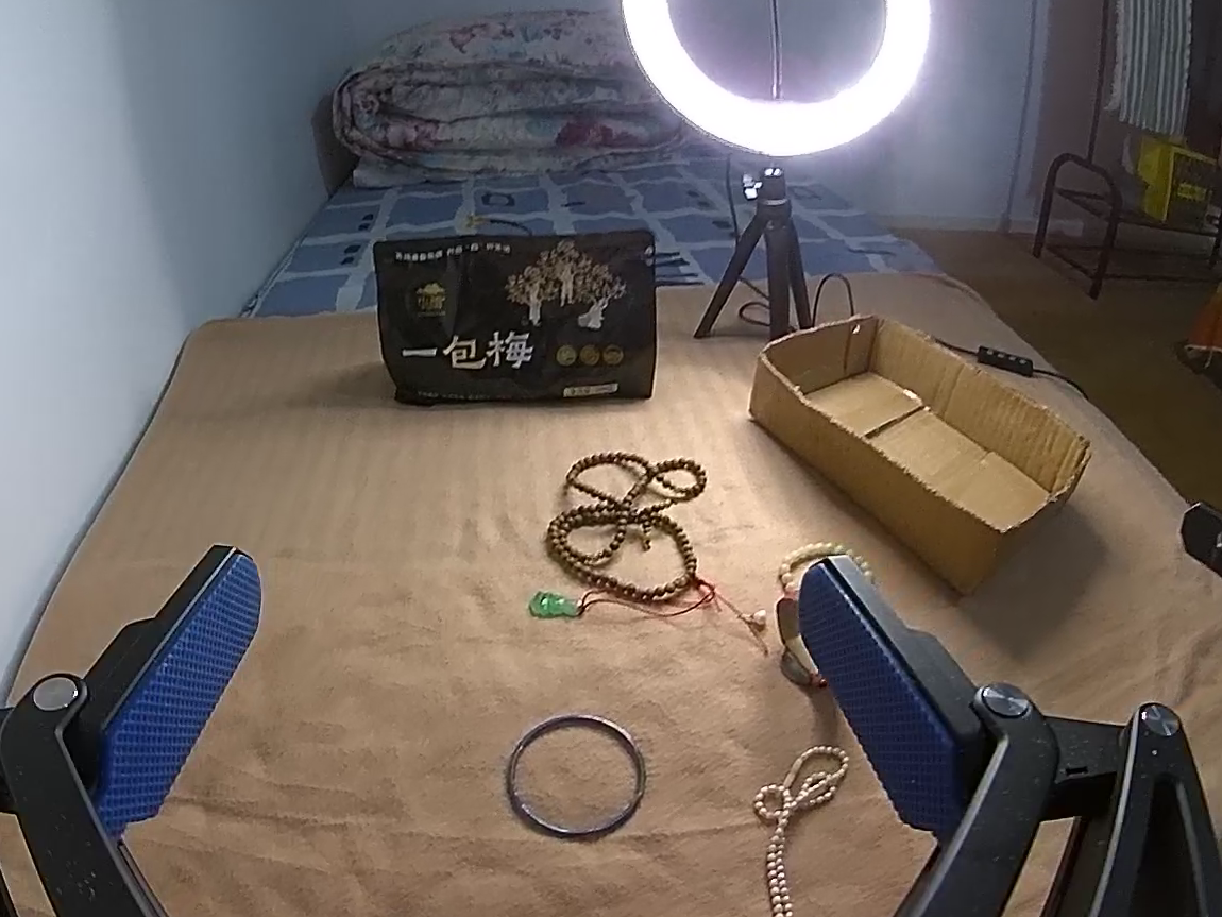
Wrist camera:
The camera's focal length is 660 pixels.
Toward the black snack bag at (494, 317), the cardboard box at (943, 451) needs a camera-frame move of 0.37 m to the left, 0.11 m up and 0.08 m forward.
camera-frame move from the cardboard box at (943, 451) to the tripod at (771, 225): 0.13 m to the left, 0.20 m up and 0.08 m forward
